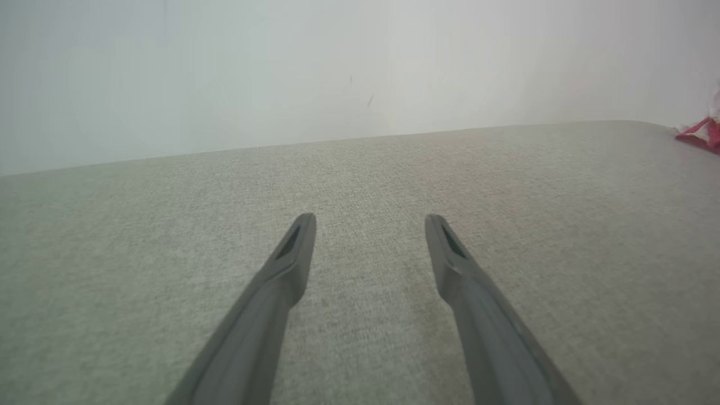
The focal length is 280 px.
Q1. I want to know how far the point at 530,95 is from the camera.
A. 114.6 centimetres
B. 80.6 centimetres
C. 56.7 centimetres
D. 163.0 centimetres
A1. C

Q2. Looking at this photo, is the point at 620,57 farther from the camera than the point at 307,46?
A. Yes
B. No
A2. A

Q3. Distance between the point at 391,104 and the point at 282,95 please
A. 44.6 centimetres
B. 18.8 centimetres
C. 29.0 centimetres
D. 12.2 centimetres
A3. B

